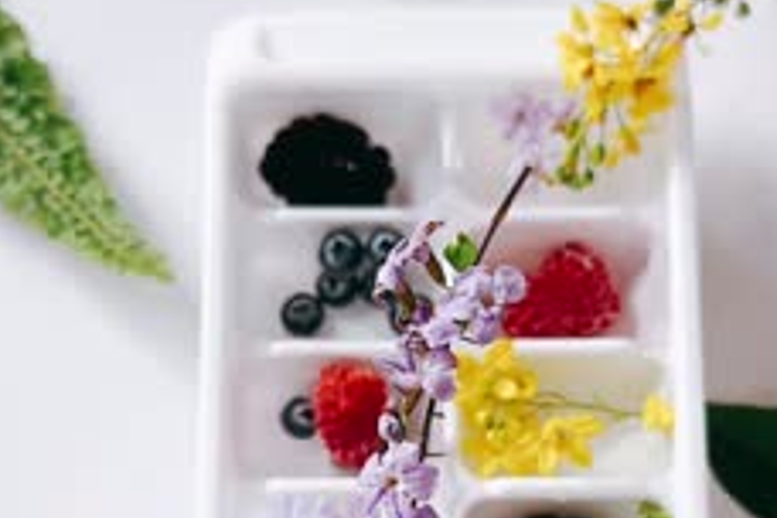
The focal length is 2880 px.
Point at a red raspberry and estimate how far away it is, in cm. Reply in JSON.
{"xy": [567, 294], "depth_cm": 56.8}
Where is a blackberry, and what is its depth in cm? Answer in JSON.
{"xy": [325, 165], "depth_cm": 56.8}
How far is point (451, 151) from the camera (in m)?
0.57
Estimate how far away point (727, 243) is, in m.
0.59
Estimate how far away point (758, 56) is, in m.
0.60
